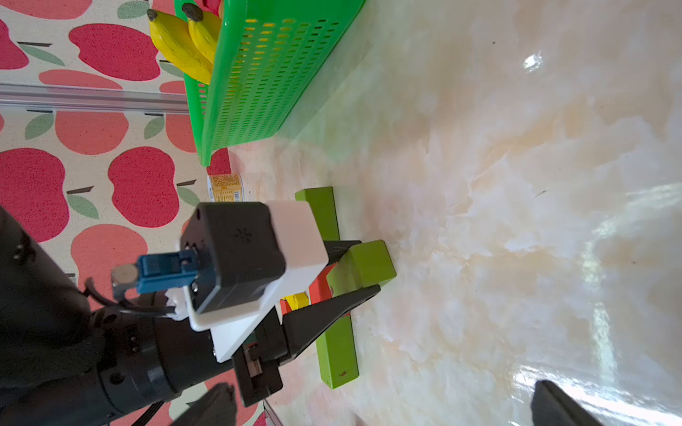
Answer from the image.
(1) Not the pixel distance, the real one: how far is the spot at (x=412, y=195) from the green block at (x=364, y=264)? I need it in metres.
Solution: about 0.060 metres
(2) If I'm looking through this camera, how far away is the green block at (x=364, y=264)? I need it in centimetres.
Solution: about 22.9 centimetres
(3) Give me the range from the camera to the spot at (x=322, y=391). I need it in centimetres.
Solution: about 40.8 centimetres
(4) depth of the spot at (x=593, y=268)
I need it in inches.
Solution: about 4.4 inches
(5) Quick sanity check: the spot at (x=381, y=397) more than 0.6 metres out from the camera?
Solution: no
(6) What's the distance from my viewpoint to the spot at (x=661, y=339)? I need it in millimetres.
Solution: about 95 millimetres
